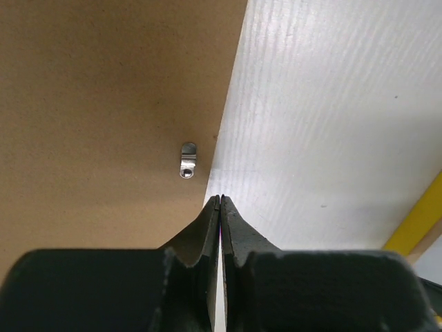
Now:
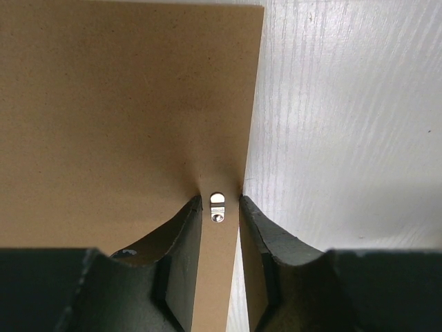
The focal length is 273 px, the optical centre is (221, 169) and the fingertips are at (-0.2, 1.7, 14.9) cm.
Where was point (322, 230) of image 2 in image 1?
[289, 196]
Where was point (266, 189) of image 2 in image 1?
[240, 143]
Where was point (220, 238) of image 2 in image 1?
[186, 197]
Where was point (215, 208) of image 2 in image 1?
[185, 160]
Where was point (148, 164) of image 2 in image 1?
[117, 99]
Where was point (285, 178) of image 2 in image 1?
[260, 133]
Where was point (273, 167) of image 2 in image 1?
[250, 118]
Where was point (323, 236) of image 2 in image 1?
[289, 203]
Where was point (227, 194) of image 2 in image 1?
[200, 146]
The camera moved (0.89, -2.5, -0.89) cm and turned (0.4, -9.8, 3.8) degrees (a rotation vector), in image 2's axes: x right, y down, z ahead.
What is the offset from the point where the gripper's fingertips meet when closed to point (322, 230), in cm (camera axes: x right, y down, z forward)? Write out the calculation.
Match in image 1: (289, 196)
Lens distortion: small
Corrected for the turn = (289, 196) rotated by (-0.4, 9.8, -3.8) degrees = (343, 193)
Shift in y = 193 - 230 = -37 px
Pixels from centre = 193 - 169 = 24 px
Depth = (focal length × move down - pixels from centre × move ahead) / shift = (273 × (-2.5) - 24 × (-0.89)) / (-37) = (-682.5 - (-21.36)) / (-37) = -661.14 / (-37) = 17.9 cm
Right of the camera = (x - centre x) × depth / focal length = (322 - 221) × 17.9 / 273 = 6.6 cm
Down from the camera = (y - centre y) × depth / focal length = (230 - 169) × 17.9 / 273 = 4.0 cm
From the fingertips = (right, down, depth) - fingertips = (6.6, 4.0, 17.9) - (-0.2, 1.7, 14.9) = (6.8, 2.3, 3.0) cm
Between the fingers? no
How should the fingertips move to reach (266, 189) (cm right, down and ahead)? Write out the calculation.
Match in image 1: (240, 143)
Lens distortion: small
Corrected for the turn = (240, 143) rotated by (-0.4, 9.8, -3.8) degrees = (286, 141)
Shift in y = 141 - 189 = -48 px
Pixels from centre = 141 - 169 = -28 px
Depth = (focal length × move down - pixels from centre × move ahead) / shift = (273 × (-2.5) - (-28) × (-0.89)) / (-48) = (-682.5 - 24.92) / (-48) = -707.42 / (-48) = 14.7 cm
Right of the camera = (x - centre x) × depth / focal length = (266 - 221) × 14.7 / 273 = 2.4 cm
Down from the camera = (y - centre y) × depth / focal length = (189 - 169) × 14.7 / 273 = 1.1 cm
From the fingertips = (right, down, depth) - fingertips = (2.4, 1.1, 14.7) - (-0.2, 1.7, 14.9) = (2.6, -0.6, -0.2) cm
Between the fingers? maybe
